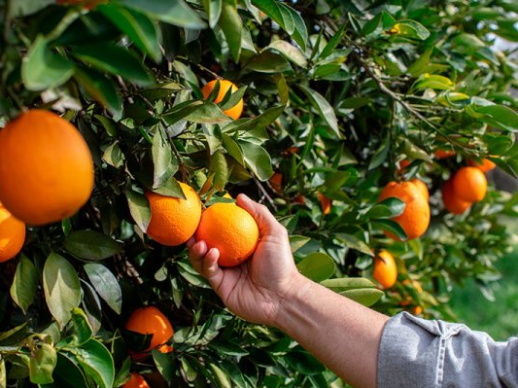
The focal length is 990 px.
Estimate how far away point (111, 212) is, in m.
0.93
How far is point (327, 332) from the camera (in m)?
0.96
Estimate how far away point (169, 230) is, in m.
0.90
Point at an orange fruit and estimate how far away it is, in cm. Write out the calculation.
Location: (41, 167)
Edges: (25, 112), (56, 221)
Apparent span = sqrt((56 - 25)^2 + (221 - 112)^2) = 113 px
Physical span ≈ 8.0 cm
Distance from the camera = focal length * physical span / apparent span = 990 * 8.0 / 113 = 70.1 cm
